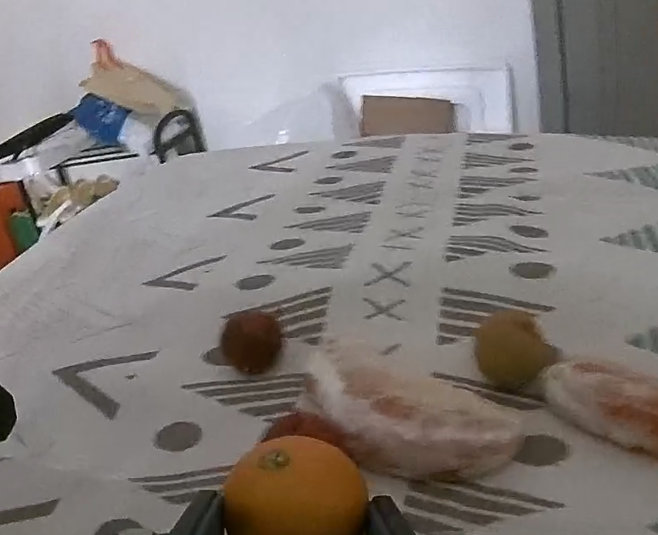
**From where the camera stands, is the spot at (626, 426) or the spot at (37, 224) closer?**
spot at (626, 426)

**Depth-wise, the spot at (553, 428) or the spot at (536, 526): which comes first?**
spot at (536, 526)

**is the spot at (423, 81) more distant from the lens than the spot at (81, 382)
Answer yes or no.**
yes

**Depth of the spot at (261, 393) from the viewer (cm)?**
23.1

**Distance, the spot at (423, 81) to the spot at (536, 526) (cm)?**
154.6

